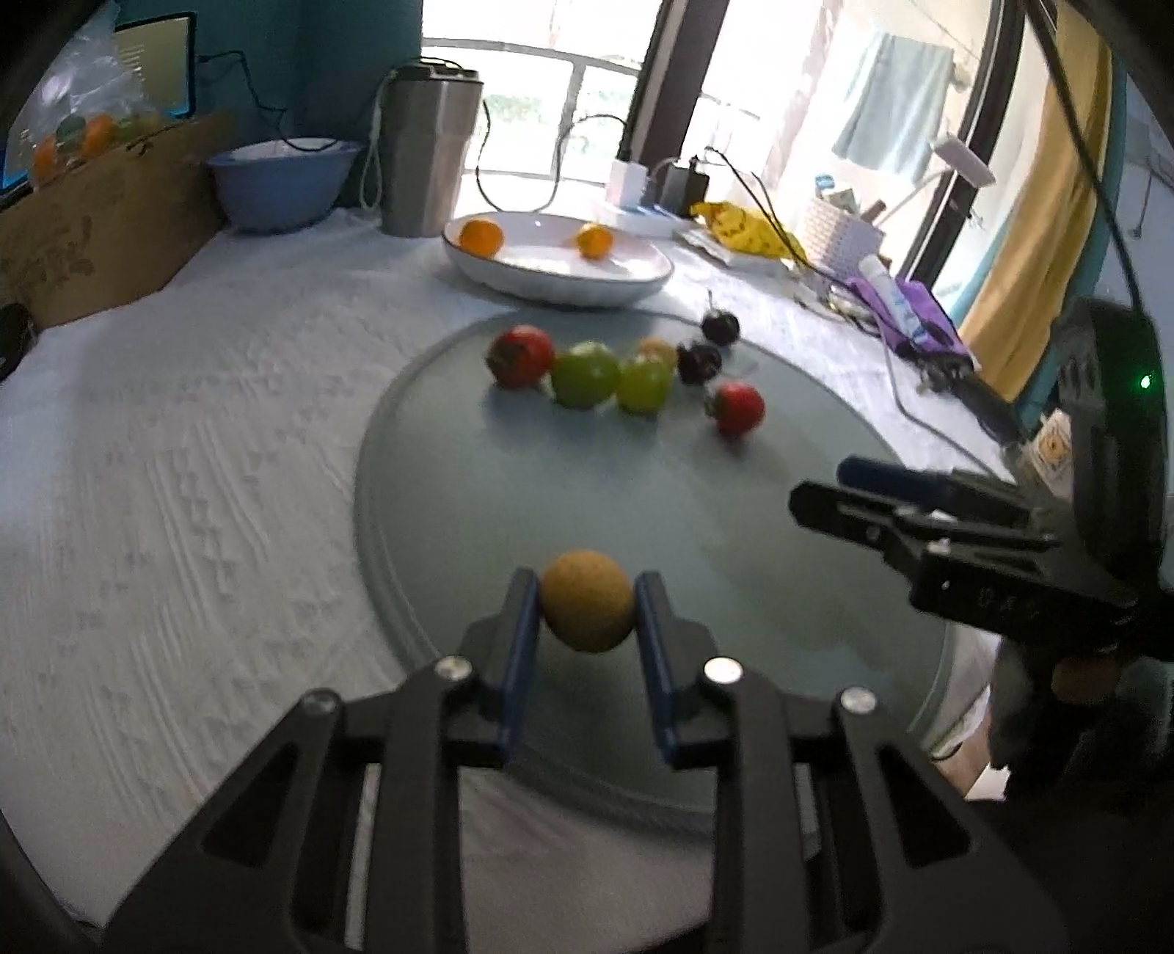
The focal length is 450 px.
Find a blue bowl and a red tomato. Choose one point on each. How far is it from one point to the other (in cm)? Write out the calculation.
Blue bowl: at (271, 187), depth ≈ 25.8 cm
Red tomato: at (519, 356), depth ≈ 19.3 cm
Offset across the image ≈ 31.0 cm
Depth offset = 25.8 - 19.3 = 6.5 cm
Total distance = √(offset across the image² + depth offset²) = √(31.0² + 6.5²) = 31.7 cm
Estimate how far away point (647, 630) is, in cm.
9.6
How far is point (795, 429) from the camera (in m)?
0.245
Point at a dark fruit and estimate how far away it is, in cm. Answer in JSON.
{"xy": [698, 362], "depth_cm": 23.8}
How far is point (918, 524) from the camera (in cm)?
11.1
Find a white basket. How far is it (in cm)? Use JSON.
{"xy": [833, 236], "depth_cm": 46.7}
